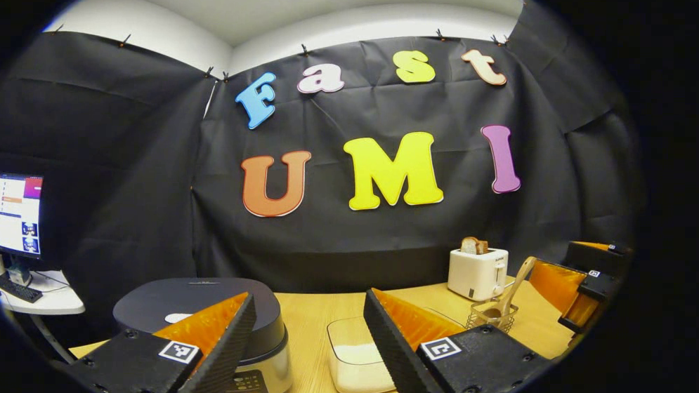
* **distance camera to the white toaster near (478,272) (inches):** 19.7
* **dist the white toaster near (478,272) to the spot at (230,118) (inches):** 49.0
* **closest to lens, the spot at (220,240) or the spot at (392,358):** spot at (392,358)
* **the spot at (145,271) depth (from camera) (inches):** 22.5
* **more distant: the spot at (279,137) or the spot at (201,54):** spot at (201,54)
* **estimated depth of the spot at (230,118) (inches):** 37.1
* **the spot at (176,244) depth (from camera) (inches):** 28.9
